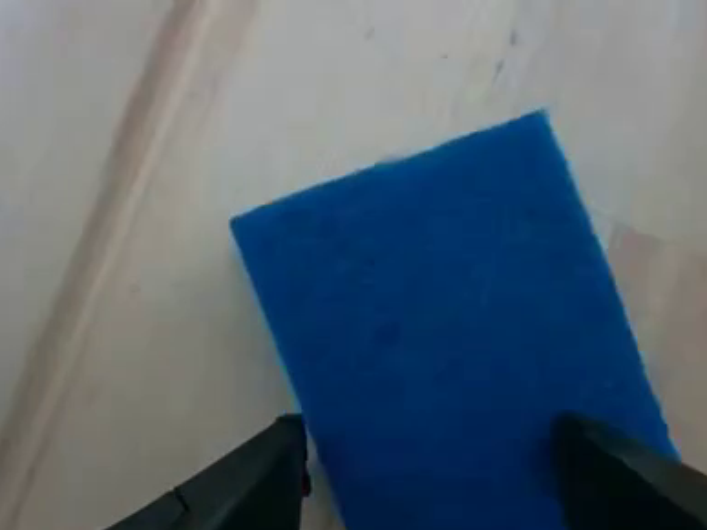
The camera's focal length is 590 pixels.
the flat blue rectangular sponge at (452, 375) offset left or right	Right 0.003 meters
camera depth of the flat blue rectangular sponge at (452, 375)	0.105 meters
